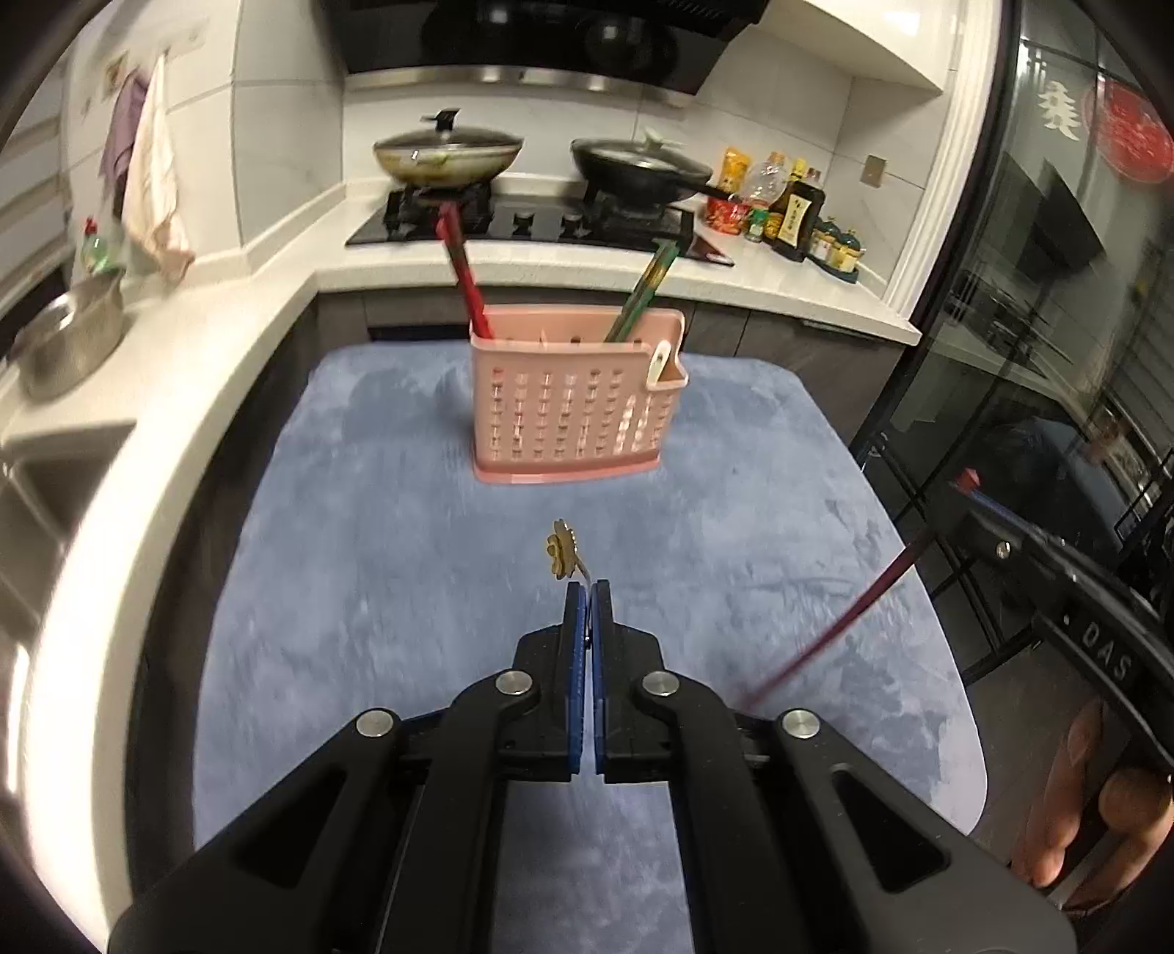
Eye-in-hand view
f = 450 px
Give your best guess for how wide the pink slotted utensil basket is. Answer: Probably around 17.8 centimetres.
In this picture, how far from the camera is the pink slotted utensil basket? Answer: 36.4 centimetres from the camera.
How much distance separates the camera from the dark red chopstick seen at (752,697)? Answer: It's 30.2 centimetres away.
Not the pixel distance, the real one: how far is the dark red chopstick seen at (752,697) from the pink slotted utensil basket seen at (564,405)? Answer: Around 27.8 centimetres, point to point.
